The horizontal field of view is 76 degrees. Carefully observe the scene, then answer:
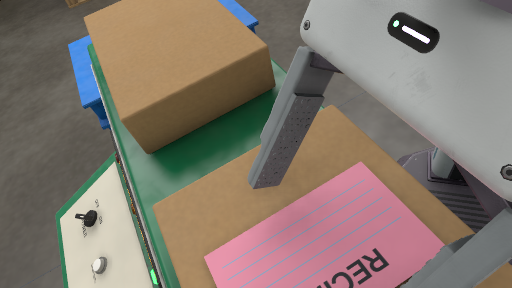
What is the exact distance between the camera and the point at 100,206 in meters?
0.67

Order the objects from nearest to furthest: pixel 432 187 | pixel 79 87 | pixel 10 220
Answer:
pixel 79 87, pixel 432 187, pixel 10 220

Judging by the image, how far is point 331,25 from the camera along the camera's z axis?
13.2 cm

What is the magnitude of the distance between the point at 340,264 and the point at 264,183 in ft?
0.22

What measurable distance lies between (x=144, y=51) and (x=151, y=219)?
19.9 centimetres

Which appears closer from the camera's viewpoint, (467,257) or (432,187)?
(467,257)

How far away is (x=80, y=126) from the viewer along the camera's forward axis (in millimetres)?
2170

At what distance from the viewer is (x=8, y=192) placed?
1929 mm

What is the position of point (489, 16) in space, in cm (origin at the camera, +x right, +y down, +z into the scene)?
(6.2, -3.4, 8.7)

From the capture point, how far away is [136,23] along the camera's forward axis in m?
0.43

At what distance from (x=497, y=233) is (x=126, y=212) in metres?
0.61

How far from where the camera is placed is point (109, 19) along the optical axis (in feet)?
1.50

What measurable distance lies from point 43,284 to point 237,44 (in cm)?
168.8

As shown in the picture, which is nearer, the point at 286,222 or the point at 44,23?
the point at 286,222

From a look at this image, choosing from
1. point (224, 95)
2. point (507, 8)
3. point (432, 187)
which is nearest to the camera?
point (507, 8)

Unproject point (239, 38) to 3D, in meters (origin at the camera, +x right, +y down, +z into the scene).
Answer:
(-0.018, -0.118, 0.365)

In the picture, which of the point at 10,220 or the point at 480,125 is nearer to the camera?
the point at 480,125

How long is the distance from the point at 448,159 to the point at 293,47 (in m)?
1.41

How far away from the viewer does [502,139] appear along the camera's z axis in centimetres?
8.6

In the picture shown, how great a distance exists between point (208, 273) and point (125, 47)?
30.8 centimetres

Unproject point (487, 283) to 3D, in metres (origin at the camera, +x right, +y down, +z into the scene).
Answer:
(0.124, 0.075, 0.176)

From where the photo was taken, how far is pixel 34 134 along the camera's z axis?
2217 mm

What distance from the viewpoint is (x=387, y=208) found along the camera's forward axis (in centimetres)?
20.9
